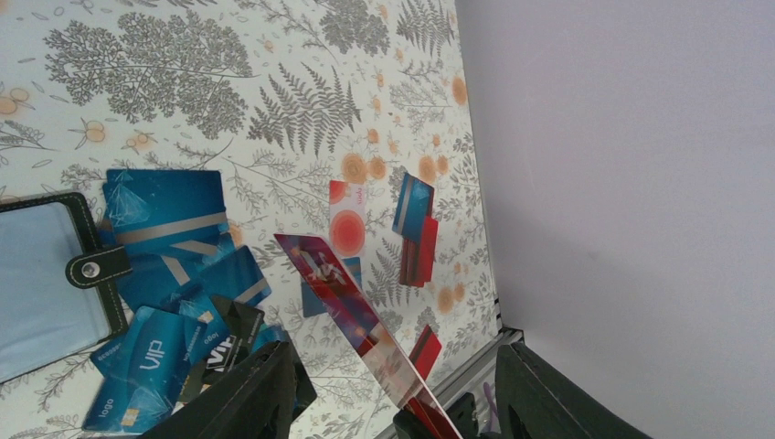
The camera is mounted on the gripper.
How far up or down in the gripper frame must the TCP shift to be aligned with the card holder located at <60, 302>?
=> down: 8.3 centimetres
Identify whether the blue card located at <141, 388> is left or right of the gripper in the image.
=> left
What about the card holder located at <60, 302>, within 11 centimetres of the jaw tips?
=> no
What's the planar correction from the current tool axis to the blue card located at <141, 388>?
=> left: 18.7 centimetres, down: 16.4 centimetres
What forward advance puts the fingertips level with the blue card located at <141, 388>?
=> 13.5 centimetres
